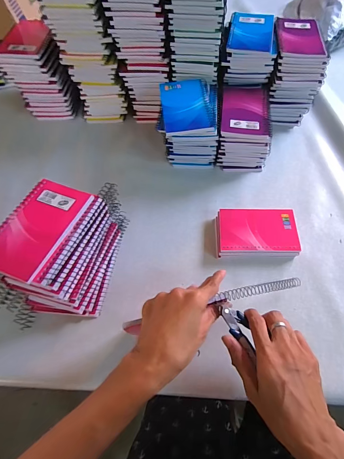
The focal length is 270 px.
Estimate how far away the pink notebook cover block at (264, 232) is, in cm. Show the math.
Endpoints: (216, 233), (297, 232)
Physical size ≈ 13.8 cm
Size in the image = √((297 − 216)² + (233 − 232)²) = 81 px
Depth = focal length × physical size / size in the image = 270 × 13.8 / 81 = 46.0 cm
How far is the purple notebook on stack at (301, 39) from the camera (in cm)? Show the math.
Endpoints: (276, 37), (322, 38)
Physical size ≈ 8.5 cm
Size in the image = √((322 − 276)² + (38 − 37)²) = 46 px
Depth = focal length × physical size / size in the image = 270 × 8.5 / 46 = 49.9 cm
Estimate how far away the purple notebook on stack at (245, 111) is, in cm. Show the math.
Endpoints: (247, 87), (247, 141)
Physical size ≈ 9.9 cm
Size in the image = 141 − 87 = 54 px
Depth = focal length × physical size / size in the image = 270 × 9.9 / 54 = 49.5 cm
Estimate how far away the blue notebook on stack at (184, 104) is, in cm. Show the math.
Endpoints: (161, 107), (216, 107)
Physical size ≈ 9.9 cm
Size in the image = 216 − 161 = 55 px
Depth = focal length × physical size / size in the image = 270 × 9.9 / 55 = 48.6 cm
